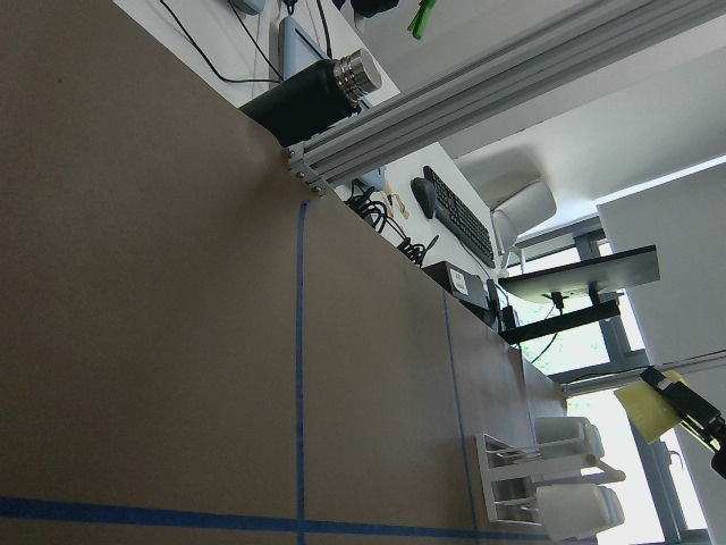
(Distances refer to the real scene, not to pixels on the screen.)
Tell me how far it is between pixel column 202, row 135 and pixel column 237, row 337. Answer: 7.7 inches
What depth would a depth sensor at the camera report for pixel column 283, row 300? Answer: 21.0 inches
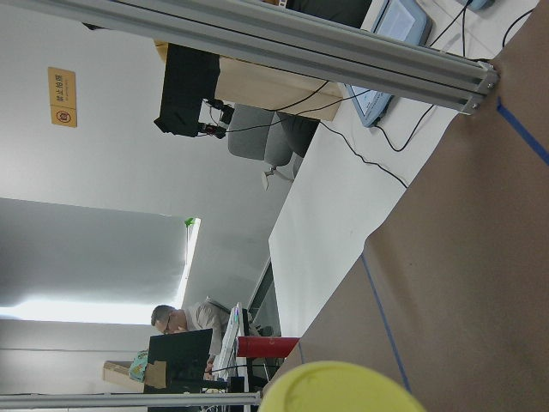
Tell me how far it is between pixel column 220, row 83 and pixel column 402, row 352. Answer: 34.6 inches
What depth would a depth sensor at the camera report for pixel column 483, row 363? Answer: 20.2 inches
